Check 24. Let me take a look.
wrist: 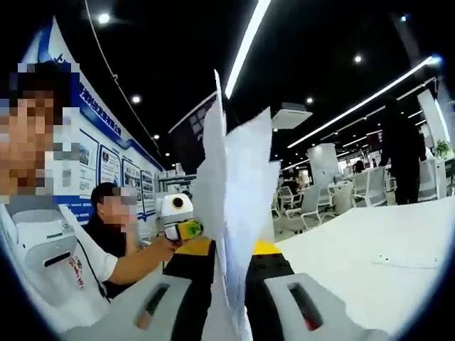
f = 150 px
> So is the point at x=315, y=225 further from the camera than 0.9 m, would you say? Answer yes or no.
yes
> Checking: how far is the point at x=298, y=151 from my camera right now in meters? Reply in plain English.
Close to 5.45 m.
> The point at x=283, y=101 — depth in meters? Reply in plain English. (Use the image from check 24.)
Depth: 3.04 m.
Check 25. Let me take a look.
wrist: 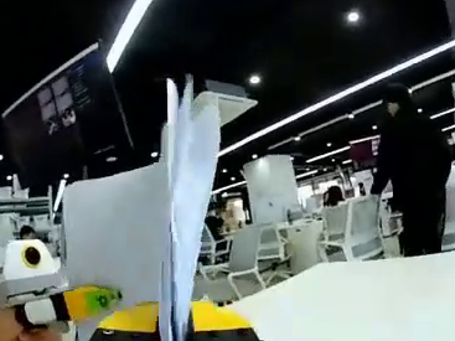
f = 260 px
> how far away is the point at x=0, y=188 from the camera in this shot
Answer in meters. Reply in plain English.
About 3.38 m.
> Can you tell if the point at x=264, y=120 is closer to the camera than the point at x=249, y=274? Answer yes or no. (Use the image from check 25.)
no
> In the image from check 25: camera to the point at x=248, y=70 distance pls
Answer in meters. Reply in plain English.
3.44 m or so.
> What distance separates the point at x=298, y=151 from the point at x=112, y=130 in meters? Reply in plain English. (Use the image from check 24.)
My estimate is 5.95 m.
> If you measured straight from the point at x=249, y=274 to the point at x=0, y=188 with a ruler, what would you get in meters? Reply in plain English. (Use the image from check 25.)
My estimate is 4.47 m.
